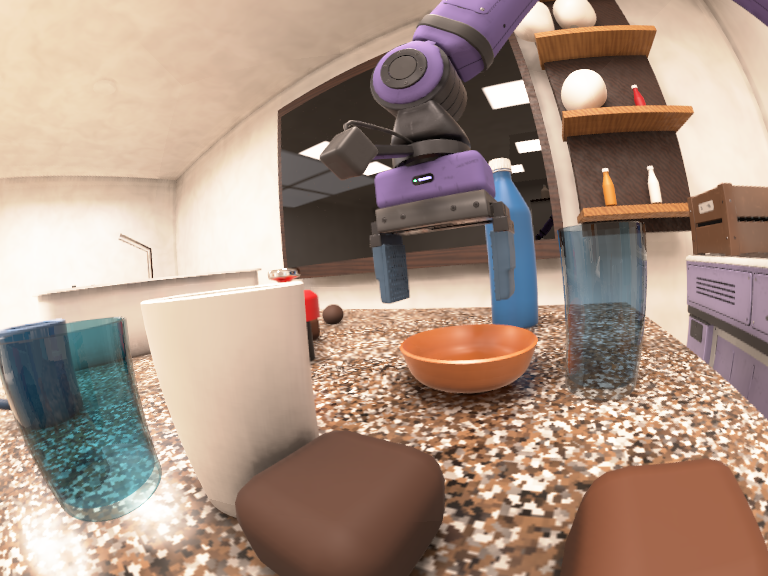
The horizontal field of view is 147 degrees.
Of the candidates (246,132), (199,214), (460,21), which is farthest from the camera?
(199,214)

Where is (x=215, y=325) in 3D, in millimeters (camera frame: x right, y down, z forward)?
(-55, 12, 87)

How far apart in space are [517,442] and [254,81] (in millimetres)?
3353

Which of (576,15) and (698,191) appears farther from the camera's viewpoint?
(698,191)

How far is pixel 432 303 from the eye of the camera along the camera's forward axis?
2.00 m

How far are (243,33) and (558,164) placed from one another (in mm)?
2530

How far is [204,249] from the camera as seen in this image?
12.166 ft

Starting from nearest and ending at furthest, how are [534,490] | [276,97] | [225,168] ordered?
[534,490]
[276,97]
[225,168]

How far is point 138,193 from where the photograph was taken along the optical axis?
3.69 meters

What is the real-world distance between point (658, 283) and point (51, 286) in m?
6.57

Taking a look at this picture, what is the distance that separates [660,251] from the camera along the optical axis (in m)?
1.19

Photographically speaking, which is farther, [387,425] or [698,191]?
[698,191]

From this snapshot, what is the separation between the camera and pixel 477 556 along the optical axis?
7.2cm

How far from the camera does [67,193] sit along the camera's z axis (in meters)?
2.56

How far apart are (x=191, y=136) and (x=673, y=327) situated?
515.3cm

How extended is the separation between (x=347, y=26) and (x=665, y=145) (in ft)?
7.83

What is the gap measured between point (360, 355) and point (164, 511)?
0.28 metres

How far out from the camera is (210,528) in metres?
0.09

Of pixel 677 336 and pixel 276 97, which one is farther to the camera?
pixel 276 97

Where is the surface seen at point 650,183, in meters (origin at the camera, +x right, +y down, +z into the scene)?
(1.231, -0.483, 0.932)

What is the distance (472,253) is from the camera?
1643mm

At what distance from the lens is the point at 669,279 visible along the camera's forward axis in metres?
1.17

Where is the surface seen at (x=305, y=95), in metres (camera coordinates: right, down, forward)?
(-0.691, -1.694, 2.194)
